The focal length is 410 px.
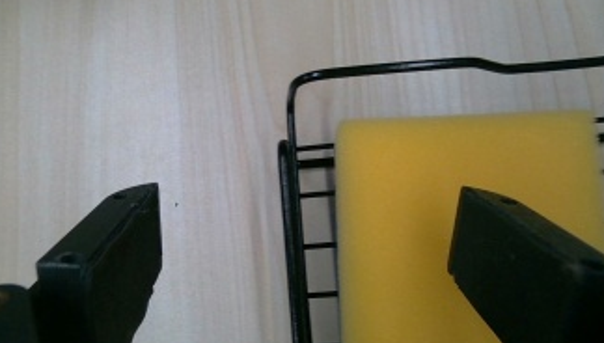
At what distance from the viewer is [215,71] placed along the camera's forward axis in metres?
0.190

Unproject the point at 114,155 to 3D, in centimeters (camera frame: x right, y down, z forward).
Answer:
(-8.9, -0.8, 18.5)

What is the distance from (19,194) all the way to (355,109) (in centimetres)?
16.5

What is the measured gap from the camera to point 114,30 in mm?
194

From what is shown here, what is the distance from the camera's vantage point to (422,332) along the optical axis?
11.2 cm

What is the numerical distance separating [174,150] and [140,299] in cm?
11.5

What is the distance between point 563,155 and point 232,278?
0.424 feet

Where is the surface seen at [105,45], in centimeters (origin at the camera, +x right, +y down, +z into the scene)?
(-9.8, -6.3, 19.3)

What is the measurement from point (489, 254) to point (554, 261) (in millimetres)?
15

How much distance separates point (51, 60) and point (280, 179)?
0.430ft

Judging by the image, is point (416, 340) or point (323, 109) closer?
point (416, 340)

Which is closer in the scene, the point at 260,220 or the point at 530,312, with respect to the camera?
the point at 530,312

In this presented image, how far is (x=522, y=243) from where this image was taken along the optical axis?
0.074 m

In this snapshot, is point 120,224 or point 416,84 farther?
point 416,84

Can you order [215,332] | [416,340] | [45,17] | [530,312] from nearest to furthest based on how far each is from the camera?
1. [530,312]
2. [416,340]
3. [215,332]
4. [45,17]

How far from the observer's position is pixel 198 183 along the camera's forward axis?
0.599 ft

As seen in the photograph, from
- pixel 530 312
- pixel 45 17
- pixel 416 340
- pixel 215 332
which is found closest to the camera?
pixel 530 312

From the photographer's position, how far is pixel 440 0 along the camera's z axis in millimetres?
193

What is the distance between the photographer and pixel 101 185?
0.600 feet

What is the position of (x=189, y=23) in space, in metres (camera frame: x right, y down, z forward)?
(-0.055, -0.072, 0.194)

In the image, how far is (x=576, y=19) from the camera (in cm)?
19.1

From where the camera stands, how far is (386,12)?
0.193m
